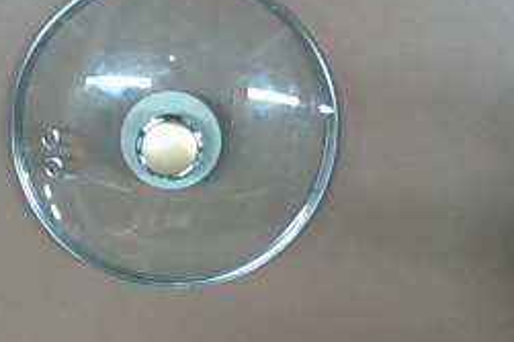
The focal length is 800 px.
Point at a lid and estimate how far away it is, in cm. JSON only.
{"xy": [177, 113], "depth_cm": 54.2}
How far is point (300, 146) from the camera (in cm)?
59.7
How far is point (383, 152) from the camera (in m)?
0.60
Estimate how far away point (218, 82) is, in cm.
58.8
